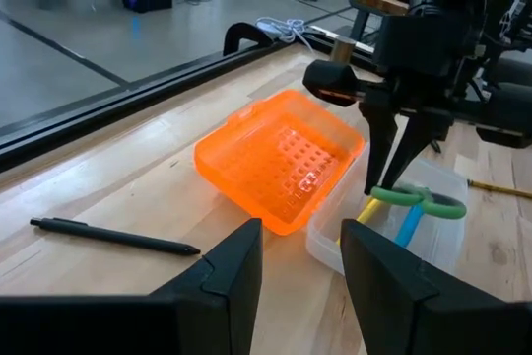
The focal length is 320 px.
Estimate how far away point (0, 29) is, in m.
2.44
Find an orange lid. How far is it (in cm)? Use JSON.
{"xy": [276, 157], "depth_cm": 40.1}
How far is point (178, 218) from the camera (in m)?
0.31
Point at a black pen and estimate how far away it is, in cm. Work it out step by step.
Position in the image: (56, 225)
Edge pixels: (31, 220), (199, 251)
Size in pixels = sqrt((199 - 31)^2 + (251 - 220)^2) = 171 px
Actual size ≈ 14.5 cm
Distance from the camera = focal length * actual size / size in pixels = 320 * 14.5 / 171 = 27.1 cm
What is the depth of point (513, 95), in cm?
22.3
